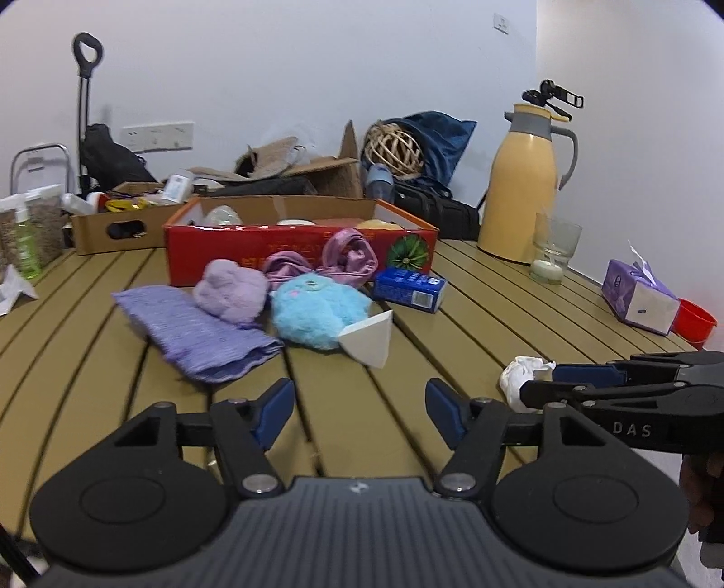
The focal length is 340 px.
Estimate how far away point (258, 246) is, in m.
0.341
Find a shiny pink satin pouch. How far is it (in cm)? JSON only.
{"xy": [335, 260], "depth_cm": 34.2}
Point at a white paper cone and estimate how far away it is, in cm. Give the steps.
Position in the image: (369, 339)
Opposite edges: (339, 333), (390, 340)
Apparent size = sqrt((390 - 339)**2 + (340 - 333)**2) = 51 px
Actual size ~ 3.9 cm
Depth = focal length * actual size / apparent size = 340 * 3.9 / 51 = 26.0 cm
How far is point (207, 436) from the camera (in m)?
0.088
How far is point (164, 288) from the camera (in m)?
0.252
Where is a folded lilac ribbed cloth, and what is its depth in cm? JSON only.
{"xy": [195, 332], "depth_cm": 21.6}
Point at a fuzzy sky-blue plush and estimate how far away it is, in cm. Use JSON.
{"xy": [316, 311], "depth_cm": 26.5}
